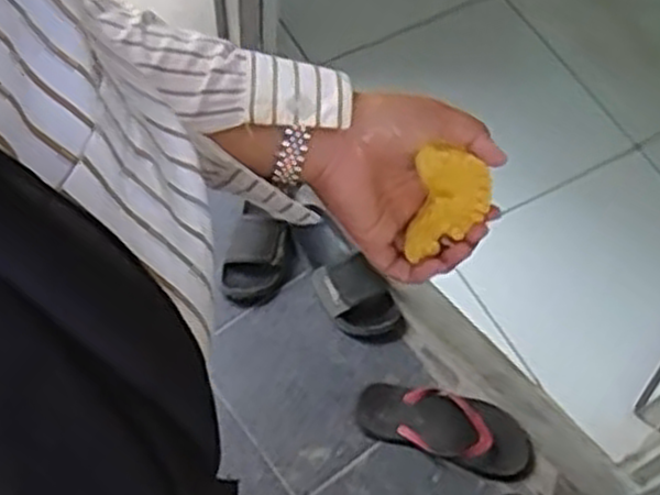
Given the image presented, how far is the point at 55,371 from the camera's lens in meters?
0.207

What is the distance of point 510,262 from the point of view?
158.1cm

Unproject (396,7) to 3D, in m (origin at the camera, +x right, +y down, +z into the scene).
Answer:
(0.137, -0.494, 1.743)

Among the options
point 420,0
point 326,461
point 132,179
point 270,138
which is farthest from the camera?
point 420,0

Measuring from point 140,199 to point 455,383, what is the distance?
1.140 metres

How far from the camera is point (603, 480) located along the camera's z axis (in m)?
1.216

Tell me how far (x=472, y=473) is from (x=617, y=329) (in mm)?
406

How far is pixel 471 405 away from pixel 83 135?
3.700ft

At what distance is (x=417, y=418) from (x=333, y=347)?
0.554 ft

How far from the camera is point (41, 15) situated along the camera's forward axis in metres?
0.230

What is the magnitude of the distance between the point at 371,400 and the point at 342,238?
0.886 ft

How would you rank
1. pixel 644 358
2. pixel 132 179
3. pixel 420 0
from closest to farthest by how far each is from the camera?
1. pixel 132 179
2. pixel 644 358
3. pixel 420 0

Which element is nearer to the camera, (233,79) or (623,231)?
(233,79)

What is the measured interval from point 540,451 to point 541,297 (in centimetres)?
35.4

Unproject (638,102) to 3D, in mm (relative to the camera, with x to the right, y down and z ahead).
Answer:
(531, -250, 1481)

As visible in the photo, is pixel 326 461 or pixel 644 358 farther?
pixel 644 358

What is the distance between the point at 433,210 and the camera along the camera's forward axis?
1.662ft

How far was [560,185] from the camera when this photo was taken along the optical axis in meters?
1.514

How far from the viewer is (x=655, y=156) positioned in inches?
56.14

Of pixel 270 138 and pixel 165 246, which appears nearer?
pixel 165 246

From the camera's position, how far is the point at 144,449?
0.241 m

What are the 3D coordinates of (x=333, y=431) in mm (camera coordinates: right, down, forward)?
(5, 278, 1310)

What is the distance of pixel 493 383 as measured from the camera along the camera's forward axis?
51.37 inches
